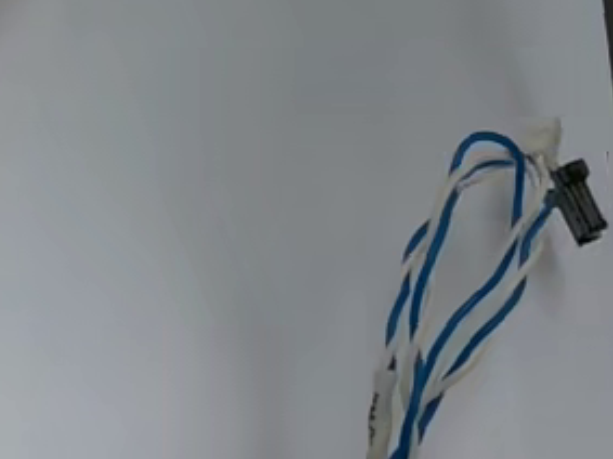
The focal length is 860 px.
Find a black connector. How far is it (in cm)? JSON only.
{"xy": [572, 191], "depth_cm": 14.5}
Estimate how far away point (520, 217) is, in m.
0.15
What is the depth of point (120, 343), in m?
0.16
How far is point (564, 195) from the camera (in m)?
0.15
